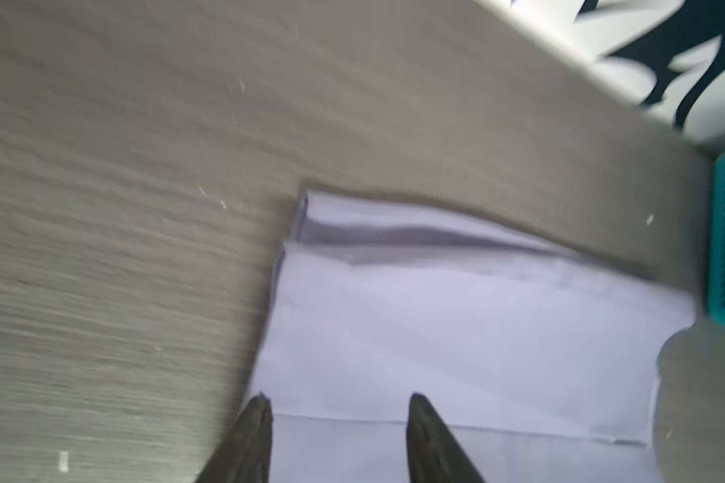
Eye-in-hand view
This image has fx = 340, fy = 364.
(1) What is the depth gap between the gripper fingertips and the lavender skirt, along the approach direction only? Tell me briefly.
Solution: Roughly 131 mm ahead of the tips.
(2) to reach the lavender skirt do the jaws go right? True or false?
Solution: True.
